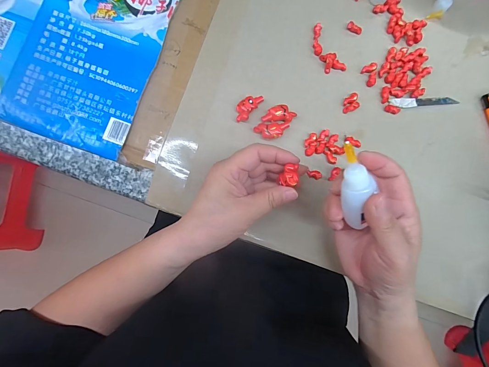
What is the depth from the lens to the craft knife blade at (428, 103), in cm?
32.5
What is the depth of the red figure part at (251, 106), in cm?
31.4
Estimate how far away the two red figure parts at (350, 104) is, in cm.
32.2
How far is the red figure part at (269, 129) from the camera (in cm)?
31.3
